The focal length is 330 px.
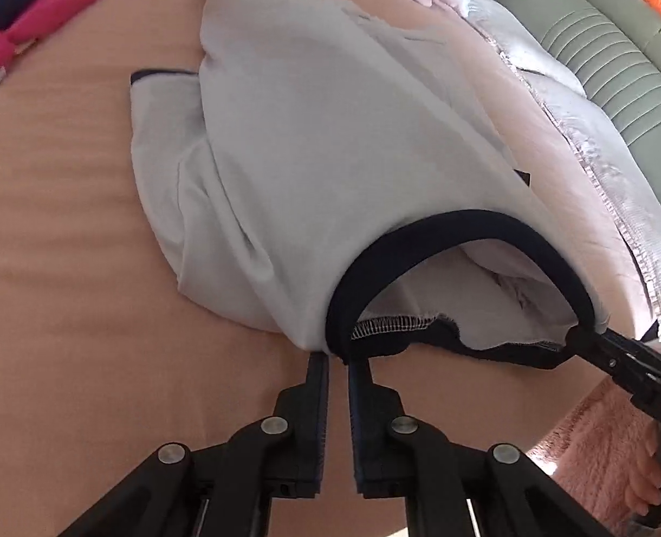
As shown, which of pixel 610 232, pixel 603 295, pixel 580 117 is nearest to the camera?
pixel 603 295

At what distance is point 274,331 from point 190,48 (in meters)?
0.221

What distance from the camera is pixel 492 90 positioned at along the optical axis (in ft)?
1.426

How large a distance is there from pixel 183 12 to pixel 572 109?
0.811 meters

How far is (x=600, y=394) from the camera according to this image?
0.256 m

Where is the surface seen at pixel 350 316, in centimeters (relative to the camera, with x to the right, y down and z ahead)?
(0.6, 1.5, 10.3)

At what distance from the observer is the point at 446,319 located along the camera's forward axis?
15.7 centimetres

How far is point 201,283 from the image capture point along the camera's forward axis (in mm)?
130

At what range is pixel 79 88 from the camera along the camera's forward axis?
0.477 feet

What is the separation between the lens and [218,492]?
0.053 metres

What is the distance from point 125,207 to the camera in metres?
0.133

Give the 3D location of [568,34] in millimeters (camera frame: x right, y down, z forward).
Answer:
(824, -823, 714)

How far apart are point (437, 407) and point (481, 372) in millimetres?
43

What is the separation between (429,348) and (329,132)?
120mm

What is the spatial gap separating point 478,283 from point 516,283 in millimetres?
26

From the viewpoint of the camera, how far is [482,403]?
6.64 inches

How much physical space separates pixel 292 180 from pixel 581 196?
1.663 ft

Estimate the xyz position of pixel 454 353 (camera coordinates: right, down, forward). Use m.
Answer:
(0.070, 0.048, 0.175)

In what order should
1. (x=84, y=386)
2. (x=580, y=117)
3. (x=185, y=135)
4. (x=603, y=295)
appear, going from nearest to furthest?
1. (x=84, y=386)
2. (x=185, y=135)
3. (x=603, y=295)
4. (x=580, y=117)

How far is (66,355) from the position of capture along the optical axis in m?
0.098

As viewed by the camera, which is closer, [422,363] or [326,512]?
[326,512]

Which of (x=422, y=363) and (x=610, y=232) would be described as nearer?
(x=422, y=363)

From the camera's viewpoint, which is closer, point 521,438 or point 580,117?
point 521,438
